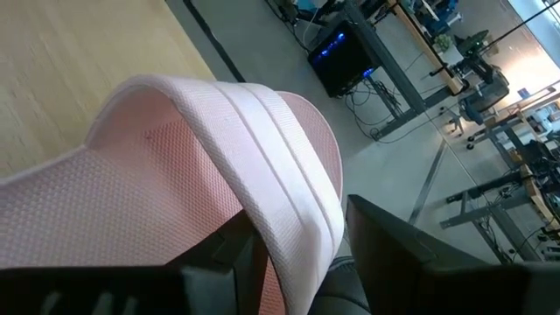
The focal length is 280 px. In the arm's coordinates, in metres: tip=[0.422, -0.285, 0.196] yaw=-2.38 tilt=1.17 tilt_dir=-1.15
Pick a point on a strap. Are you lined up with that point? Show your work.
Strap: pixel (280, 187)
Going straight down, the gripper lands at: (313, 206)
Error right in the image ≈ -0.022 m
Error up in the image ≈ -0.004 m
Image right, in the arm's axes = (cos(yaw), sin(yaw)) = (cos(-2.38), sin(-2.38)) = (-0.724, -0.690)
Image up, in the arm's axes = (-sin(yaw), cos(yaw)) = (0.690, -0.724)
Move = error right × image right + error up × image up = -0.022 × (-0.724, -0.690) + (-0.004) × (0.690, -0.724) = (0.013, 0.018) m
Target = tip + move = (0.422, -0.285) + (0.013, 0.018) = (0.435, -0.267) m
Length of the move = √(0.013² + 0.018²) = 0.022 m
Lined up (within 0.02 m)? 0.022 ≥ 0.02, so no
